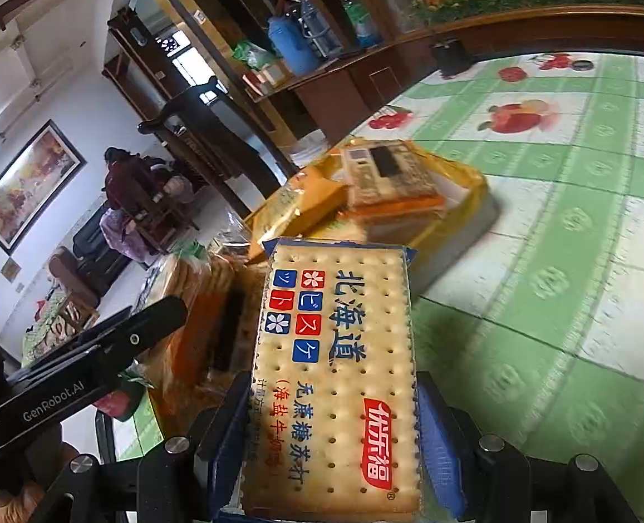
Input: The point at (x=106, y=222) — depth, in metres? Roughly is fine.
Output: roughly 2.97 metres
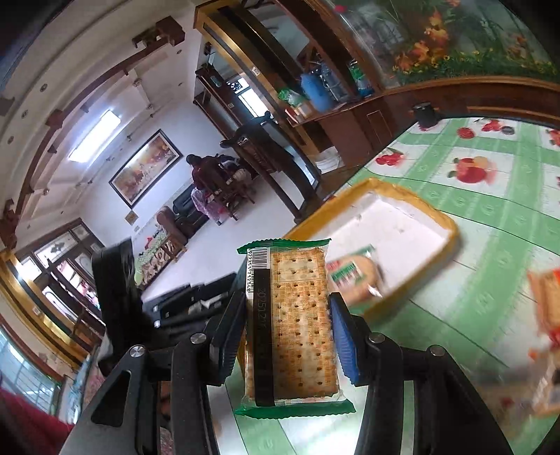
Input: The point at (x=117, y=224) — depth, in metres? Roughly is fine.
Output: roughly 4.07 metres
